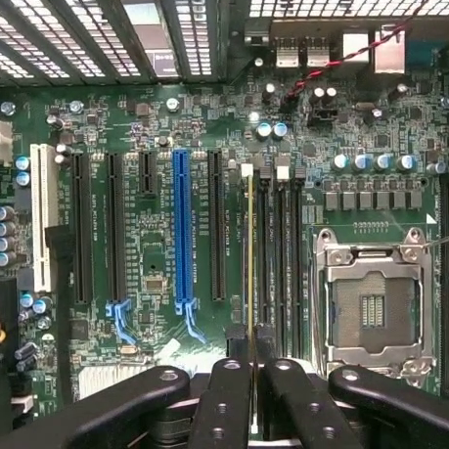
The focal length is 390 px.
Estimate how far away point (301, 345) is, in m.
0.239
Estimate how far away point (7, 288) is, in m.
0.227
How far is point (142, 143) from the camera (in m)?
0.237
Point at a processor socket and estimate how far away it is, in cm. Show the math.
Pixel: (372, 311)
Edge pixels: (310, 308), (431, 307)
Size in the image = sqrt((431 - 310)**2 + (308 - 307)**2) = 121 px
Physical size ~ 7.7 cm
Distance from the camera = focal length * physical size / size in the image = 390 * 7.7 / 121 = 24.8 cm
